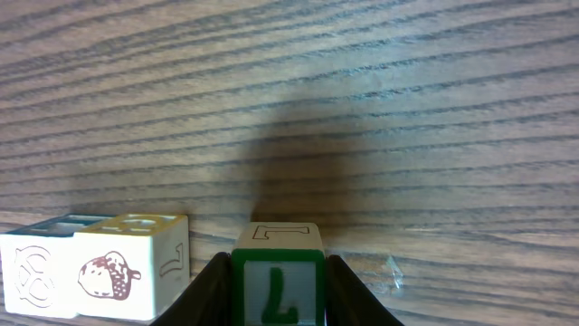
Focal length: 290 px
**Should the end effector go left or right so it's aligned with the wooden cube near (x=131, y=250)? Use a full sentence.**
To reach the wooden cube near (x=131, y=250), the hand has to go left.

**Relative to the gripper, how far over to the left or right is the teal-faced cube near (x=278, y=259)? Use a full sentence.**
Lining my fingers up with the teal-faced cube near (x=278, y=259) takes a sideways move of 0.2 centimeters to the left.

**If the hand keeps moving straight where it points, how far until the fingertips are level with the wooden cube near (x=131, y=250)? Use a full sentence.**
Projected onto the approach axis, the distance from the fingertips to the wooden cube near (x=131, y=250) comes to 0.7 centimeters.

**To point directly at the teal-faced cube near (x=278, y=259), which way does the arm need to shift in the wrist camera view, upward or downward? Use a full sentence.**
For the fingers to point right at the teal-faced cube near (x=278, y=259), the wrist-cam view says move up.

